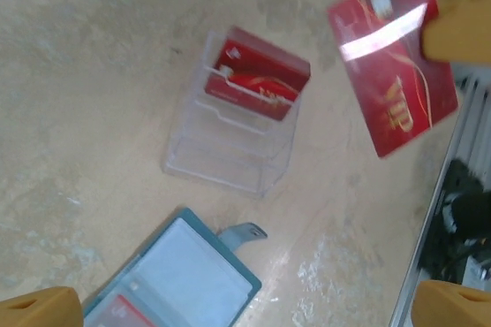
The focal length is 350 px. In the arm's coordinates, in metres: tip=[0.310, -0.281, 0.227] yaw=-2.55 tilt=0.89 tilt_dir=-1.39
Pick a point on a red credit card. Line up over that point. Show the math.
Red credit card: pixel (405, 91)
Going straight down, the gripper lands at: (129, 294)
Offset right in the image ≈ 0.097 m
Offset up in the image ≈ 0.098 m
Image right, in the arm's axes = (cos(yaw), sin(yaw)) = (cos(-2.55), sin(-2.55)) = (-0.830, -0.558)
Image up, in the arm's axes = (-sin(yaw), cos(yaw)) = (0.558, -0.830)
Move = offset right × image right + offset up × image up = 0.097 × (-0.830, -0.558) + 0.098 × (0.558, -0.830) = (-0.026, -0.135) m
Target = tip + move = (0.310, -0.281) + (-0.026, -0.135) = (0.284, -0.416) m
Distance to move = √((-0.026)² + (-0.135)²) = 0.137 m
Lined up to begin with (within 0.02 m)? 0.137 ≥ 0.02, so no
